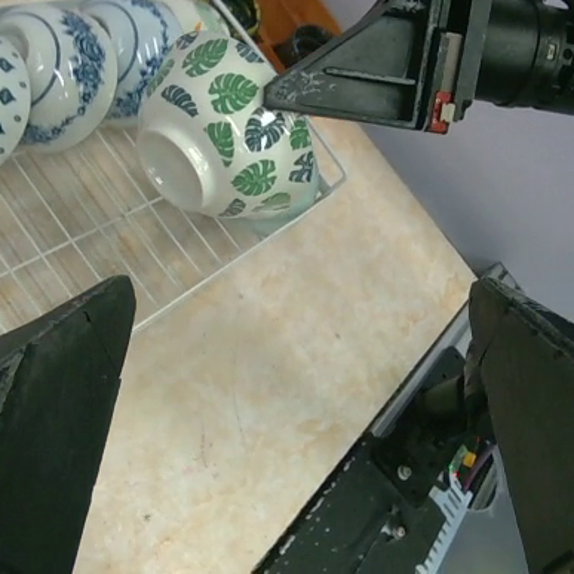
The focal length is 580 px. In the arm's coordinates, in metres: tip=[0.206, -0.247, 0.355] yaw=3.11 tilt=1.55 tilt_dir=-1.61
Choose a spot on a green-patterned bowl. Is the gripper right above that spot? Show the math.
Green-patterned bowl: at (223, 157)
Spot straight below the gripper: (28, 525)
Offset right in the picture ~ 0.009 m
Offset up in the picture ~ 0.133 m
Picture right, in the arm's axes = (cos(yaw), sin(yaw)) = (cos(3.11), sin(3.11)) = (-1.000, 0.032)
Picture up, in the arm's axes = (-sin(yaw), cos(yaw)) = (-0.032, -1.000)
Move = offset right * picture right + offset up * picture up = 0.009 * (-1.000, 0.032) + 0.133 * (-0.032, -1.000) = (-0.013, -0.133) m
Goal = tip + move = (0.206, -0.247) + (-0.013, -0.133) = (0.193, -0.380) m
Length of the move = sqrt((-0.013)**2 + (-0.133)**2) = 0.134 m
Lined up (within 0.02 m)? 0.134 >= 0.02, so no
